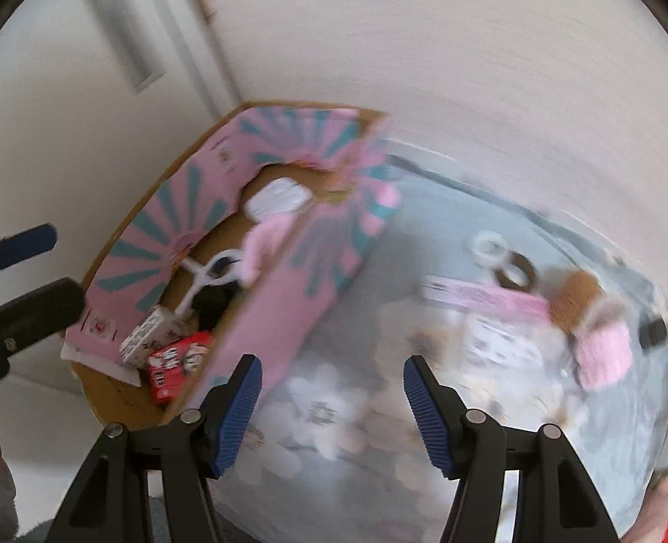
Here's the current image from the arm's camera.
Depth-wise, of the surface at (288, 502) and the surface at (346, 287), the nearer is the surface at (288, 502).
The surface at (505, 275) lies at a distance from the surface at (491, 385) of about 92 mm.
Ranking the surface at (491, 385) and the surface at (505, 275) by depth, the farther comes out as the surface at (505, 275).
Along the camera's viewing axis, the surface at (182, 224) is 254 mm out.
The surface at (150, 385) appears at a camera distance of 210 mm.
